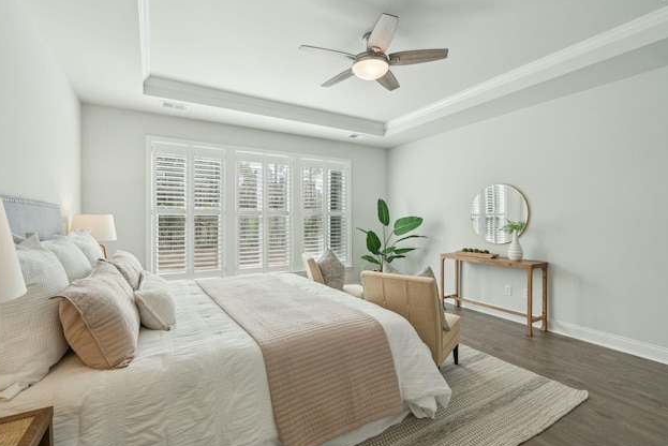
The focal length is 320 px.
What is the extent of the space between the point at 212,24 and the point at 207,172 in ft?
7.40

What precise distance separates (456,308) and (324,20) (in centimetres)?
408

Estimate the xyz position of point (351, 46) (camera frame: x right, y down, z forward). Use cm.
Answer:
(16, -163, 293)

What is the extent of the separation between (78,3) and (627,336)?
536 centimetres

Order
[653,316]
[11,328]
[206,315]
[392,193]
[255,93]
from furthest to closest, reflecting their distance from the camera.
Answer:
[392,193] > [255,93] > [653,316] > [206,315] > [11,328]

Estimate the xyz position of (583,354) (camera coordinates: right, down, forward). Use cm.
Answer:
(242, 127, 309)

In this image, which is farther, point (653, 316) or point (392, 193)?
point (392, 193)

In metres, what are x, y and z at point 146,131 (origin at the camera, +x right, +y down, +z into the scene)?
(-2.45, -1.19, 4.12)

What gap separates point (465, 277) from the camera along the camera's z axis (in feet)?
15.5

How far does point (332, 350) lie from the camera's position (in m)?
1.79

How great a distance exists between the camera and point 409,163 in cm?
572

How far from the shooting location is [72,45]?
2546 mm

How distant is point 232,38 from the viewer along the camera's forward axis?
2763 millimetres

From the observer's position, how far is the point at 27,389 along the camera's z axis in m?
1.25

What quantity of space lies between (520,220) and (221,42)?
12.9ft

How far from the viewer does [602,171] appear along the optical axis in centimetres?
336

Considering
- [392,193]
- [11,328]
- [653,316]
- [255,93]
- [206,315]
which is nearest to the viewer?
[11,328]

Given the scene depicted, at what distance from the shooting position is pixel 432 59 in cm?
252

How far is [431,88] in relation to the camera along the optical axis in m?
3.80

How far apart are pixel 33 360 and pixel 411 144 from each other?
5.47 m

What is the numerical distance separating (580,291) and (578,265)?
0.28 metres

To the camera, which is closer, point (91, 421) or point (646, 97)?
point (91, 421)

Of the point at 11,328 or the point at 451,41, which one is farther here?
the point at 451,41
